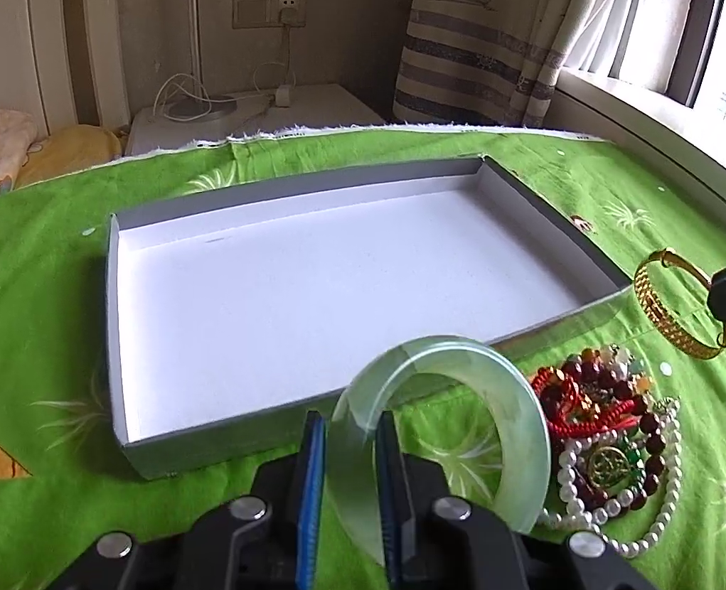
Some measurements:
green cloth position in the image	19,391
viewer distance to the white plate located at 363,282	No white plate in this image.
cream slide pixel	Not in the image.
